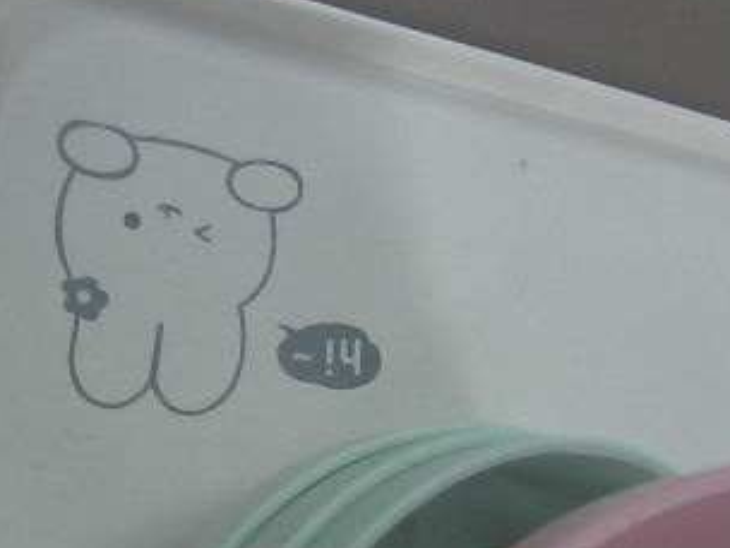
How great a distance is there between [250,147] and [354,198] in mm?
30

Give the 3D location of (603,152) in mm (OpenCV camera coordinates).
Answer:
(65, -33, 315)

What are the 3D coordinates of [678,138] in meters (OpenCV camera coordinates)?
(0.087, -0.037, 0.326)

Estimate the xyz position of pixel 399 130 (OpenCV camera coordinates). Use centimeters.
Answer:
(0.8, -3.6, 28.6)

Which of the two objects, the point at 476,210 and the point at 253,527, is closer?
the point at 253,527

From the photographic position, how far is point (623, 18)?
320 mm

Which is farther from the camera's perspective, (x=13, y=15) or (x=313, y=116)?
(x=313, y=116)

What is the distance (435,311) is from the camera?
0.29 m

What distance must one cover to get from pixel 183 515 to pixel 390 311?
0.240 feet

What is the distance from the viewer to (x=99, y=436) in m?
0.25

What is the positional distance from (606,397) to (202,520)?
0.397 feet

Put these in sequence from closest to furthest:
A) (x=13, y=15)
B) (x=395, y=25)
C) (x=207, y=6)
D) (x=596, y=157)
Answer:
1. (x=13, y=15)
2. (x=207, y=6)
3. (x=395, y=25)
4. (x=596, y=157)

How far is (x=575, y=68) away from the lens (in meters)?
0.31

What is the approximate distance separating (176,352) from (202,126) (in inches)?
2.10

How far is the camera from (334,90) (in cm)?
27.8

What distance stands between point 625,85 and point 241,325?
131mm

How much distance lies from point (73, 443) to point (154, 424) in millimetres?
20

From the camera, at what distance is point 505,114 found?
301mm

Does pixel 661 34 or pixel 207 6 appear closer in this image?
pixel 207 6

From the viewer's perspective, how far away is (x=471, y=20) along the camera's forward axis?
0.978 feet

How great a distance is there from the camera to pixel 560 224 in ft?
1.01

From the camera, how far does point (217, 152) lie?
26.4cm

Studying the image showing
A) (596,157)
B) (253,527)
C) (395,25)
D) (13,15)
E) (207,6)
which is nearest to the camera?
(253,527)
